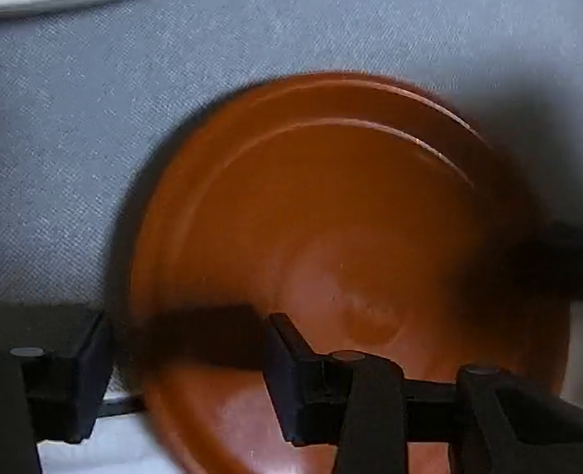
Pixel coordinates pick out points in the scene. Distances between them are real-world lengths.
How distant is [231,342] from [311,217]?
4.8 cm

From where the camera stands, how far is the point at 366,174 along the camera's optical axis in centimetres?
21.1

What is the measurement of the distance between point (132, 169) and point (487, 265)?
12.9 centimetres

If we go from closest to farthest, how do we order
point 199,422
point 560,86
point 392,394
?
point 392,394 < point 199,422 < point 560,86

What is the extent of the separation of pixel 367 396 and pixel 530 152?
0.651ft

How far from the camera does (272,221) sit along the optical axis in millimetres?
196

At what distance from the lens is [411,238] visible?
21.0cm

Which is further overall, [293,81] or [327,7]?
[327,7]

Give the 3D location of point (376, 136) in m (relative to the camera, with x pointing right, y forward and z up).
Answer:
(0.030, 0.215, 0.034)

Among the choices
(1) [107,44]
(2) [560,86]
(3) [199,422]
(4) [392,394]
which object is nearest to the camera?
(4) [392,394]

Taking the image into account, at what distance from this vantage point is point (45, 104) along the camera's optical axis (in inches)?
7.86

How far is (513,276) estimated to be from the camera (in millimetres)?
219

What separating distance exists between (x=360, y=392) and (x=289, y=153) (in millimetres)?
119

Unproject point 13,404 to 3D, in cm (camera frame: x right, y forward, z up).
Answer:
(-3.9, 8.2, -2.5)

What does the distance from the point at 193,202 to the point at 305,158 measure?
41mm

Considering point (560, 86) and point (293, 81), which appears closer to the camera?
point (293, 81)

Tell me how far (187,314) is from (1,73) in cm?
10.9

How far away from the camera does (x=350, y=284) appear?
7.79 inches

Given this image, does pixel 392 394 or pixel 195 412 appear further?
pixel 195 412

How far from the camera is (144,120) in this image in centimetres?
20.8

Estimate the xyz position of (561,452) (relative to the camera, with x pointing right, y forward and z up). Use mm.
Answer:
(35, 72, -28)

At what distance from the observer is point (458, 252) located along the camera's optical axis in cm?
21.5

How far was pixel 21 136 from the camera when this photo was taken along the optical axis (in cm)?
19.4
